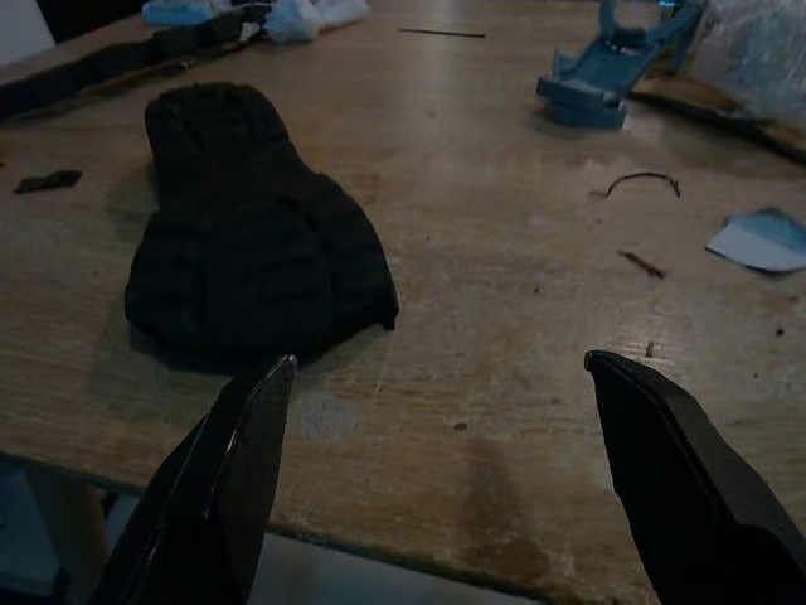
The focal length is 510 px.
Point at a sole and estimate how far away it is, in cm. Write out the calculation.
Location: (246, 233)
Edge pixels: (151, 216), (381, 242)
Span in pixels = √((381 − 151)² + (242 − 216)²) = 231 px
Actual span ≈ 9.6 cm
Distance = focal length × actual span ÷ span in pixels = 510 × 9.6 ÷ 231 = 21.2 cm
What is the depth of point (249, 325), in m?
0.169
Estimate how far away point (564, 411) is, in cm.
17.1
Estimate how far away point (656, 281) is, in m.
0.220
